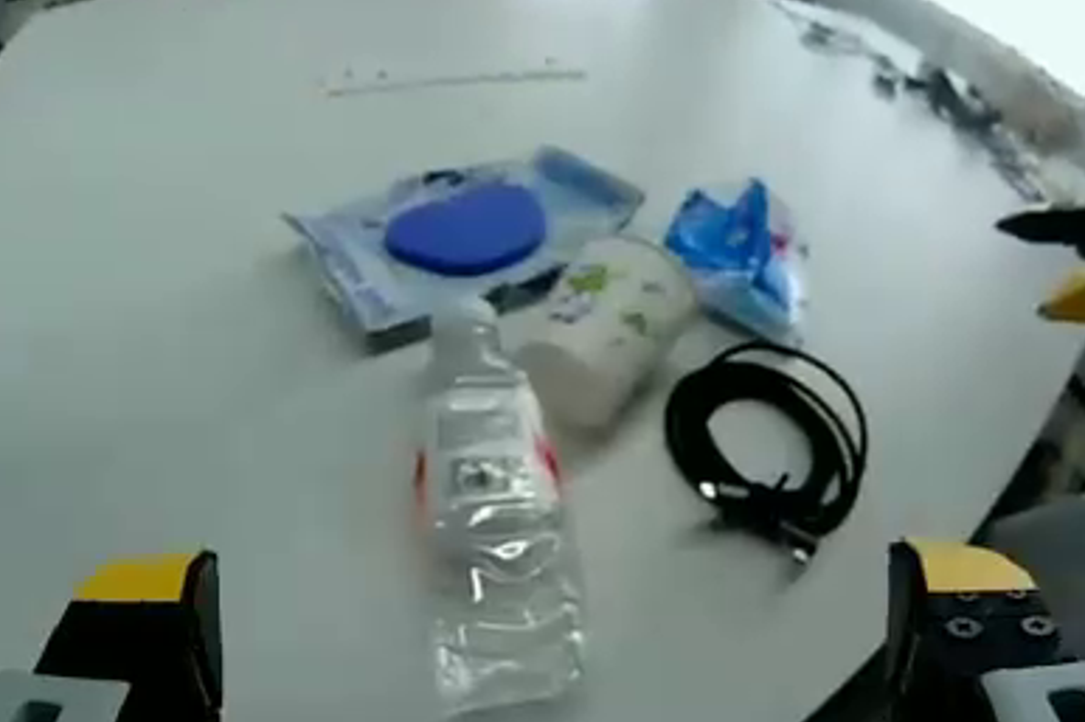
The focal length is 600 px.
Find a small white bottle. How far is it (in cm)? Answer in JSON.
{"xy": [493, 509], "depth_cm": 19.0}
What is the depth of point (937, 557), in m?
0.087
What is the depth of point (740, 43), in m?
0.891
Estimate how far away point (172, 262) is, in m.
0.318
